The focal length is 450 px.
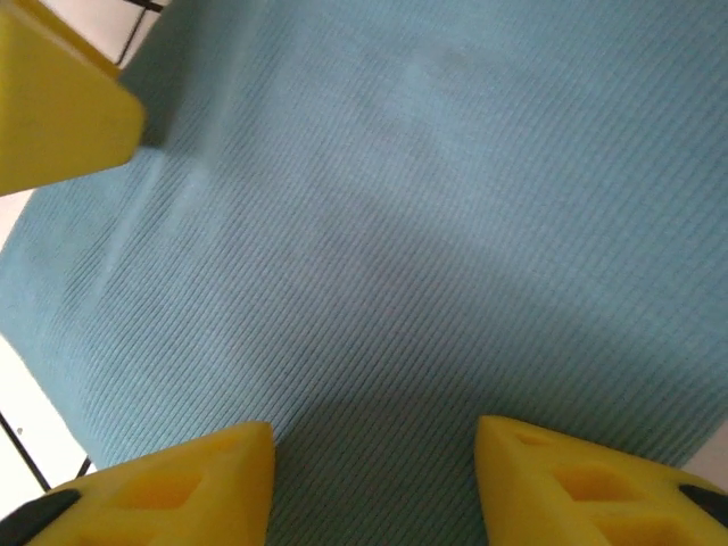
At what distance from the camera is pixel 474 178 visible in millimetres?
100

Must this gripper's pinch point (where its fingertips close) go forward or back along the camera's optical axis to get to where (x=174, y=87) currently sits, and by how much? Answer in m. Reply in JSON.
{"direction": "forward", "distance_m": 0.037}

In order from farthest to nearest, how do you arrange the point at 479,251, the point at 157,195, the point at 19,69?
the point at 157,195 > the point at 479,251 > the point at 19,69

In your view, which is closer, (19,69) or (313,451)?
(19,69)

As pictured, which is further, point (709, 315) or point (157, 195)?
point (157, 195)

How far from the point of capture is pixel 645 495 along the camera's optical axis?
0.200 ft

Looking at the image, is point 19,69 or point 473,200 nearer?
point 19,69

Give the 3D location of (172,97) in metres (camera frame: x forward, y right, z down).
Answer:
(0.128, -0.055, -0.052)

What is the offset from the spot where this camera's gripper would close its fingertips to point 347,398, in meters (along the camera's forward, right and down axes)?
(0.013, -0.006, -0.006)

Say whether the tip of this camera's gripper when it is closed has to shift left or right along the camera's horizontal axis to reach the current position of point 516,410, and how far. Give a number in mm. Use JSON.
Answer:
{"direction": "right", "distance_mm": 30}

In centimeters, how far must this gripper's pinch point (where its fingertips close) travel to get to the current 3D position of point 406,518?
2.1

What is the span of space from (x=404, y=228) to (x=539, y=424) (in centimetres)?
5.2

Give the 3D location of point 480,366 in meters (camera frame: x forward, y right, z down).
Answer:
(0.097, 0.025, 0.019)

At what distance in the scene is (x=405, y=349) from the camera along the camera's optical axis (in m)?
0.10

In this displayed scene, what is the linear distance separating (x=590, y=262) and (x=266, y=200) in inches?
3.04

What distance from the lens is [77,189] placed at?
0.463ft

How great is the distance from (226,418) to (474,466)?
6.2 cm

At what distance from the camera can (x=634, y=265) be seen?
0.286ft

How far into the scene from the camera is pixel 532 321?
94 mm

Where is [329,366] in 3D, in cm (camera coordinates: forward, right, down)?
(10.7, -0.8, 2.1)

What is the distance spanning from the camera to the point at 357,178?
4.31 inches

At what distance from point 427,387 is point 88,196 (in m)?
0.12

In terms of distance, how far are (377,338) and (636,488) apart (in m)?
0.06

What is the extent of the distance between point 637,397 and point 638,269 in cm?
2.5

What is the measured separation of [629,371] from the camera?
87 millimetres

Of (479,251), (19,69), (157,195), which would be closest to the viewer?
(19,69)

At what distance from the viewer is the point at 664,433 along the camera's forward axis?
8.5 cm
